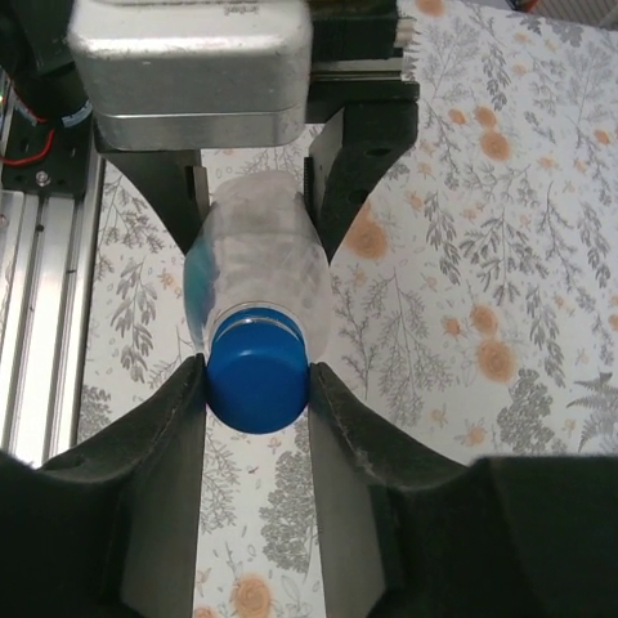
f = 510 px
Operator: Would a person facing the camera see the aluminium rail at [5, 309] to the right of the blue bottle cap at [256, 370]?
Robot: yes
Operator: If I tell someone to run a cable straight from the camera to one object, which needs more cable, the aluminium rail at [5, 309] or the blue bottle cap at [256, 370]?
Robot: the aluminium rail
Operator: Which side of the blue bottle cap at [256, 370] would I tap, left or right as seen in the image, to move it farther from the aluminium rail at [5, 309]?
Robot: left
